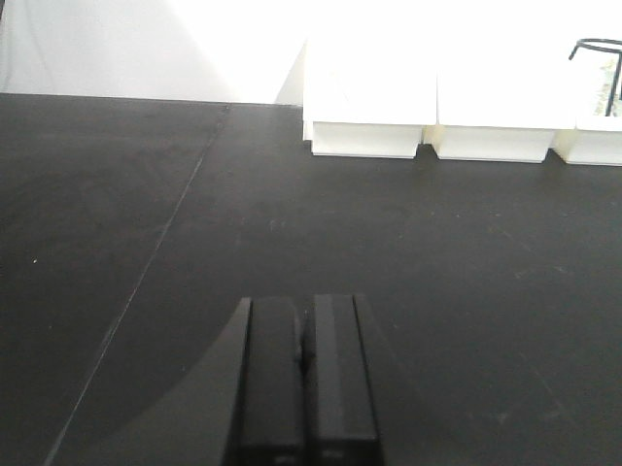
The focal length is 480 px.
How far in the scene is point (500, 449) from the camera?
0.265 meters

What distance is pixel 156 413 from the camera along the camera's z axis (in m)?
0.073

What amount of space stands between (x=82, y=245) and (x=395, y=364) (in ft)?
1.294

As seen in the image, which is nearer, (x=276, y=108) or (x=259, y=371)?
(x=259, y=371)

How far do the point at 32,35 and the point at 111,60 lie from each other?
0.394ft

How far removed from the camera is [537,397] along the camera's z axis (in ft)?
0.971

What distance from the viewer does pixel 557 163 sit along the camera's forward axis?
0.599 metres

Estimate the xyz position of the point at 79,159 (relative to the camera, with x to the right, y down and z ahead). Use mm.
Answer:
(-265, -65, 577)

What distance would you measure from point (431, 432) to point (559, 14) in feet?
2.618

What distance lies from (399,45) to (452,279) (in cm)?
45.7

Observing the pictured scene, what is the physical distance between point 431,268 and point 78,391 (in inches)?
10.93

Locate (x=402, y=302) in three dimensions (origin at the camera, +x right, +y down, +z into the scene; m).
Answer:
(0.078, 0.068, 0.368)

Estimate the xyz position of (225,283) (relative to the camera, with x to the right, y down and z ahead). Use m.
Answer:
(-0.059, 0.056, 0.382)

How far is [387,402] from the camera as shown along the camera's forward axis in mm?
77

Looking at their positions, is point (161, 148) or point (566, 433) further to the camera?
point (161, 148)

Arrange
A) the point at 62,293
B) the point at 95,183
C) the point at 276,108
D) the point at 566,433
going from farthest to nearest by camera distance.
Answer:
the point at 276,108
the point at 95,183
the point at 62,293
the point at 566,433

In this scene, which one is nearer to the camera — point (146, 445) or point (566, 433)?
point (146, 445)

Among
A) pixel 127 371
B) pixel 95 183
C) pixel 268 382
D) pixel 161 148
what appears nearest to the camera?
pixel 268 382

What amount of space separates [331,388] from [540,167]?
1.933 feet

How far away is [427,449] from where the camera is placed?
66mm

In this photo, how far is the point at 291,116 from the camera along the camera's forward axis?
2.406ft

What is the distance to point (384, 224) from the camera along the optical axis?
46.6 cm

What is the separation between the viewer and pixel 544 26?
2.344ft
